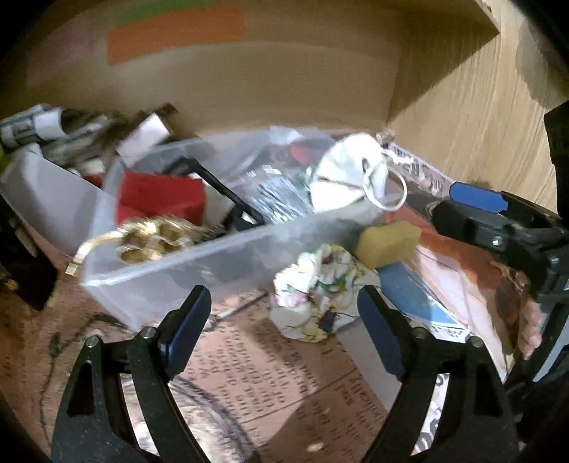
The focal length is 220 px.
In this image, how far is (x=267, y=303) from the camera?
169mm

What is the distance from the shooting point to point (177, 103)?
10.17 inches

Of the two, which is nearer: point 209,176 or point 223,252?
point 223,252

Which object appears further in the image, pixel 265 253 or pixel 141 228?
pixel 265 253

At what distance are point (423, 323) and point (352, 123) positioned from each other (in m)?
0.383

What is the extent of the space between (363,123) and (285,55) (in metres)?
0.219

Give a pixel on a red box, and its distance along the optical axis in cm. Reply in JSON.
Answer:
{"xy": [160, 199], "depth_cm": 14.6}

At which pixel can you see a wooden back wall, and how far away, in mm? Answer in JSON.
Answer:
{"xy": [249, 82], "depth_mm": 278}

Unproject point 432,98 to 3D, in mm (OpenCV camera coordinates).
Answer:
(269, -239, 275)

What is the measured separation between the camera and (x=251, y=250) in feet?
0.430

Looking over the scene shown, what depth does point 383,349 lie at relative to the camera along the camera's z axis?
0.074 metres

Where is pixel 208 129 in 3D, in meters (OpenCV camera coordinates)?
(-0.123, -0.162, 0.309)

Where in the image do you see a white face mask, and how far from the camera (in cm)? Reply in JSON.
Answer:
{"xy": [350, 175], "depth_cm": 16.9}

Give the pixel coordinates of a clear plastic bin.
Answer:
(199, 264)

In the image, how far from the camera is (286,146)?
0.939ft

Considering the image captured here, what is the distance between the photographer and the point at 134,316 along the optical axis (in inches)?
4.86

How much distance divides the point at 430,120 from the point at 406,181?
0.134 meters

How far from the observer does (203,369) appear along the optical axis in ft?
0.413

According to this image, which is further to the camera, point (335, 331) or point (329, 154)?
point (329, 154)

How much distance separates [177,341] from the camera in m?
0.067

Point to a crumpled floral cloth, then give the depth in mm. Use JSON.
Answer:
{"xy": [318, 294], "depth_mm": 157}

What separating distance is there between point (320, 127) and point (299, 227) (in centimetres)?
31.2

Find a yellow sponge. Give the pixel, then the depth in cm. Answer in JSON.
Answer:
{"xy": [388, 242], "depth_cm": 16.9}
